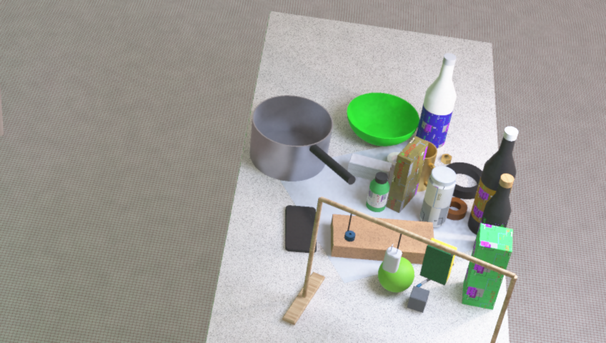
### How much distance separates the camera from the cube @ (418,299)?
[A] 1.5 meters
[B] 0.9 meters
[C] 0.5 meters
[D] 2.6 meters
D

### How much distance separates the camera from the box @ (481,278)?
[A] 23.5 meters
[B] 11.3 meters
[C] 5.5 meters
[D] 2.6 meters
D

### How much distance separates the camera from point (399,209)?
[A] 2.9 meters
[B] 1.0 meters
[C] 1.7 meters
A

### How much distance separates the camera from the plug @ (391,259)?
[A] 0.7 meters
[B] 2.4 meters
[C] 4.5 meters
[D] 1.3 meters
B

